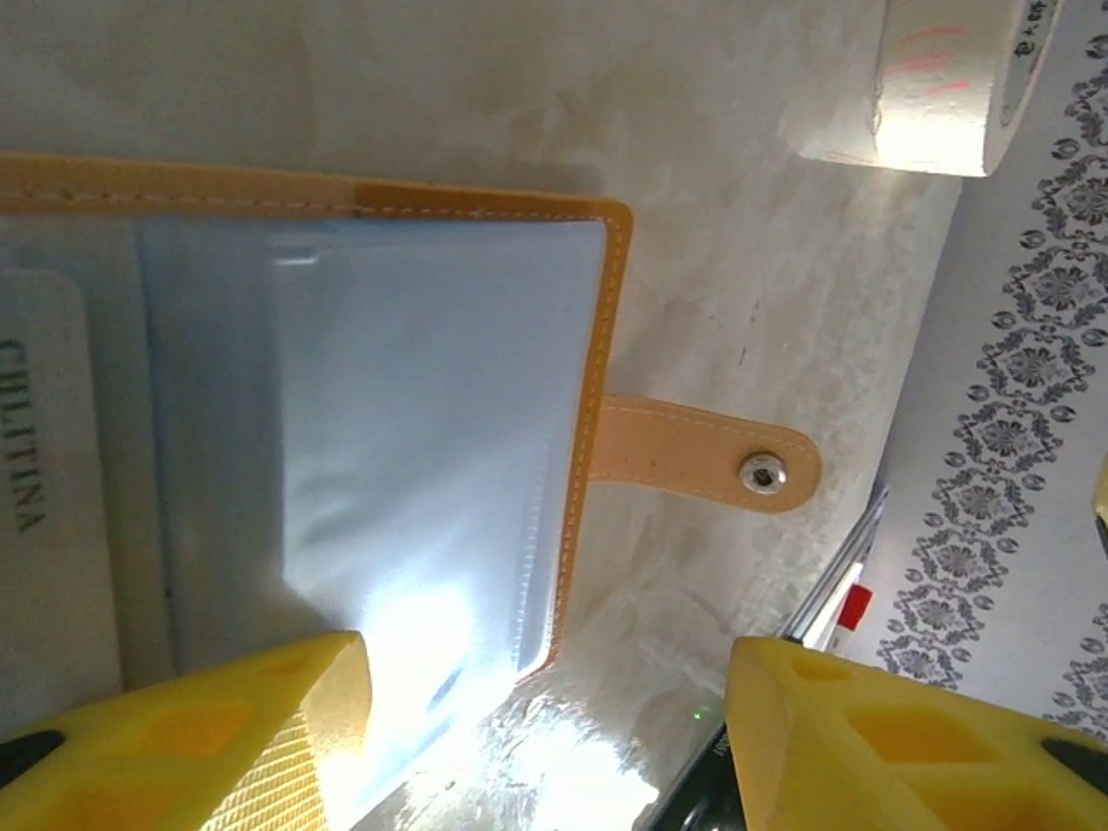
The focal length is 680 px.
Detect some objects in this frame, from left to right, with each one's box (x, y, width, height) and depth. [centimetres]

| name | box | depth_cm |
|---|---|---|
| white tape roll | [805, 0, 258, 177] | 22.0 |
| red plastic cap | [836, 583, 37, 49] | 60.4 |

